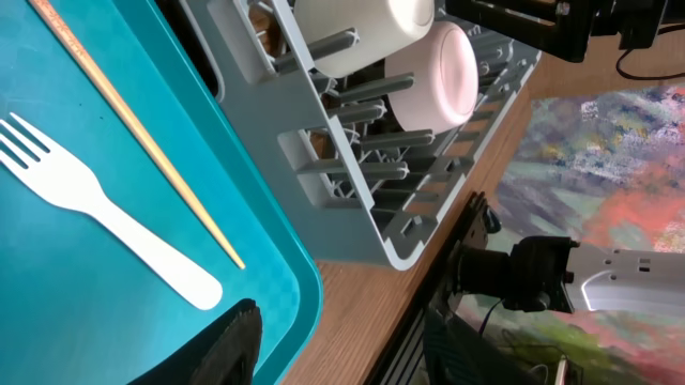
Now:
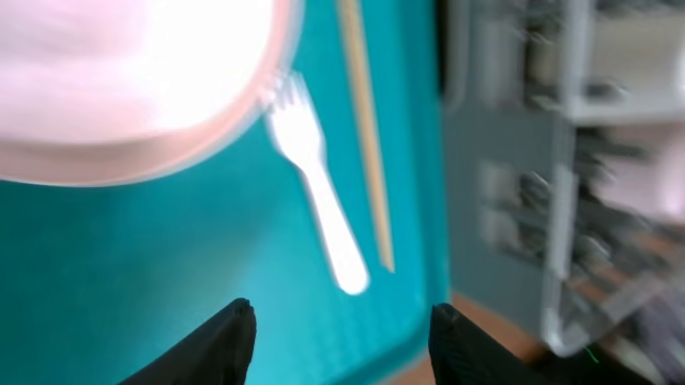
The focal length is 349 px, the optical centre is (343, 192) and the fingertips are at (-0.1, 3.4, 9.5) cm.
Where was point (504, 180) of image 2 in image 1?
[297, 143]
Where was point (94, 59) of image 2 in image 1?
out of view
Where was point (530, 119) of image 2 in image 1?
[287, 82]
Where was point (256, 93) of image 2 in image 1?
out of view
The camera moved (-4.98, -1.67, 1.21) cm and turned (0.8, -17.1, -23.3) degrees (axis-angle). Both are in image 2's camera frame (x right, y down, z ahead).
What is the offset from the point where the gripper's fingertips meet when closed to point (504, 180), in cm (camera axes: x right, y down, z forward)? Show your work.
Match in image 1: (297, 143)
Lens distortion: small
Without the rotation = (297, 143) rotated by (-0.8, 17.1, 23.3) degrees = (422, 154)
Parallax in x = 422 − 504 = -82 px
Pixels from centre = 422 − 343 = 79 px
Depth = (focal length × move right − pixels from centre × move ahead) ÷ parallax = (349 × (-4.98) − 79 × 1.21) ÷ (-82) = (-1738.02 − 95.59) ÷ (-82) = -1833.61 ÷ (-82) = 22.4 cm
Right of the camera = (x − centre x) × depth ÷ focal length = (504 − 343) × 22.4 ÷ 349 = 10.3 cm
Down from the camera = (y − centre y) × depth ÷ focal length = (180 − 192) × 22.4 ÷ 349 = -0.8 cm
From the fingertips = (right, down, depth) − fingertips = (10.3, -0.8, 22.4) − (-0.1, 3.4, 9.5) = (10.4, -4.2, 12.9) cm
Between the fingers? no
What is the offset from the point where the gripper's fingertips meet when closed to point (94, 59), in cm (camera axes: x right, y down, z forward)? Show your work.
Match in image 1: out of view, so can't triangulate
Depth ≈ 15.3 cm
Right of the camera ≈ -11.1 cm
Down from the camera ≈ -6.0 cm
From the fingertips = (right, down, depth) − fingertips = (-11.1, -6.0, 15.3) − (-0.1, 3.4, 9.5) = (-11.0, -9.4, 5.8) cm
Between the fingers? no
